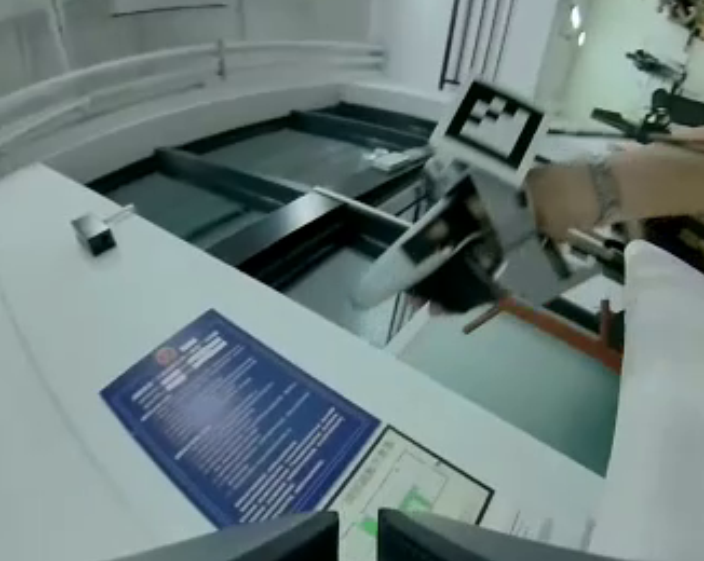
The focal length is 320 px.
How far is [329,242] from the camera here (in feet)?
5.64

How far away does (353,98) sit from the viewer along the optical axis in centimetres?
432.6

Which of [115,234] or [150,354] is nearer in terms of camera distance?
[150,354]

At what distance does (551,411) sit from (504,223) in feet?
3.60

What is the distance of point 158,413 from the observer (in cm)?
50.3

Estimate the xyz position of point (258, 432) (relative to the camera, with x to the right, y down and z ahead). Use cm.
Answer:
(-15.9, 24.7, 49.0)

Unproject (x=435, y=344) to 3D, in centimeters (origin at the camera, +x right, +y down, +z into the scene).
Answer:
(31.1, 23.2, 118.1)

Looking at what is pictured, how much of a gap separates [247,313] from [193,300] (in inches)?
5.79

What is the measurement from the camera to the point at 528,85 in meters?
4.11

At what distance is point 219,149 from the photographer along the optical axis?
10.268ft

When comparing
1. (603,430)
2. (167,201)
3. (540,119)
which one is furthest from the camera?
(167,201)

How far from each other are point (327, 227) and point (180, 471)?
4.606ft

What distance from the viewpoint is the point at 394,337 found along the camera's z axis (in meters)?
1.20

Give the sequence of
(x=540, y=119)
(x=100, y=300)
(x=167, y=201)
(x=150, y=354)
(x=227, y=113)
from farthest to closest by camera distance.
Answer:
(x=227, y=113), (x=167, y=201), (x=100, y=300), (x=150, y=354), (x=540, y=119)

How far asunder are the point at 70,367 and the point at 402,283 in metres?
0.75

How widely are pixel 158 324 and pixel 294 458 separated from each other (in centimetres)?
44.4

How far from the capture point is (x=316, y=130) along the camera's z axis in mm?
3714

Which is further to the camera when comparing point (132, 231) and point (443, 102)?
point (443, 102)

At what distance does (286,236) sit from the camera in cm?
147.7

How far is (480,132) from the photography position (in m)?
0.20

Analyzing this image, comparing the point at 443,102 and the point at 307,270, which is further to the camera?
the point at 443,102

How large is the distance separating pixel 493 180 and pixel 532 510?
1.696ft

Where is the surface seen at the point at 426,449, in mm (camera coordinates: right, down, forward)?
(125, 278, 485)
